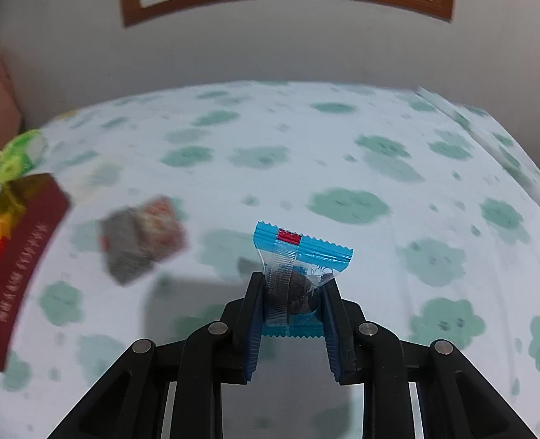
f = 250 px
[INFO] camera range to the spot at pixel column 132, row 155: 30.2 centimetres
[INFO] farther target (the spot at pixel column 88, row 161, the spot at pixel column 439, row 192): the spot at pixel column 88, row 161
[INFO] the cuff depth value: not in the image
